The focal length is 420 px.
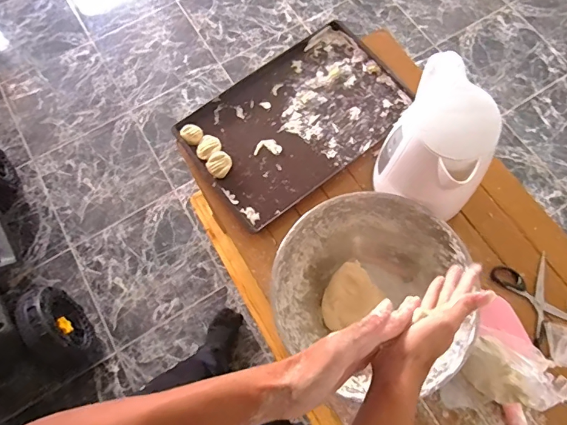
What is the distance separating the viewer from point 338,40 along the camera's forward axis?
0.77 meters

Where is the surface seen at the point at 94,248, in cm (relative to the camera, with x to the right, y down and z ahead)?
(-64.6, 11.9, 148.9)

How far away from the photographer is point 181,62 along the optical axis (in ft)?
5.56

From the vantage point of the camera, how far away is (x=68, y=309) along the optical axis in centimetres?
131.6

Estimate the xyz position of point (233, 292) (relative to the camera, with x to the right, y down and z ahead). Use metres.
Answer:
(-0.162, 0.262, 1.415)

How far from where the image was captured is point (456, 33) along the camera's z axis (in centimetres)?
163.8

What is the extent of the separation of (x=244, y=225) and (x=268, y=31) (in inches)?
51.08

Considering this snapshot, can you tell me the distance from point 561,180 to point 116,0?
2472 millimetres

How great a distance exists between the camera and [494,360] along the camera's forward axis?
550 millimetres

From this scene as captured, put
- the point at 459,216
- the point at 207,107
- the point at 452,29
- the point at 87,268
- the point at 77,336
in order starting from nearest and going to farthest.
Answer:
the point at 459,216 → the point at 207,107 → the point at 77,336 → the point at 87,268 → the point at 452,29

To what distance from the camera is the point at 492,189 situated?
0.66 meters

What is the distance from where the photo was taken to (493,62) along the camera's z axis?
1.58 meters

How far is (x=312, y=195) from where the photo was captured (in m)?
0.68

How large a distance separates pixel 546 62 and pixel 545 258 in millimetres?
1302

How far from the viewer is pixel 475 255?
2.095 ft

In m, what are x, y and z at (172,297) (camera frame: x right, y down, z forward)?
(-0.366, 0.280, 1.438)

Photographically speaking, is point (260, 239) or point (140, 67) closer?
point (260, 239)

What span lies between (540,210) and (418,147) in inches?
11.26

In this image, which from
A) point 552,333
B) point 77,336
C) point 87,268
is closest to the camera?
point 552,333

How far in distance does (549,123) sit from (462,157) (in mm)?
1299

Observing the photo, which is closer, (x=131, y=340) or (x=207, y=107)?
(x=207, y=107)

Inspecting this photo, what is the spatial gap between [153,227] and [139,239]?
62mm
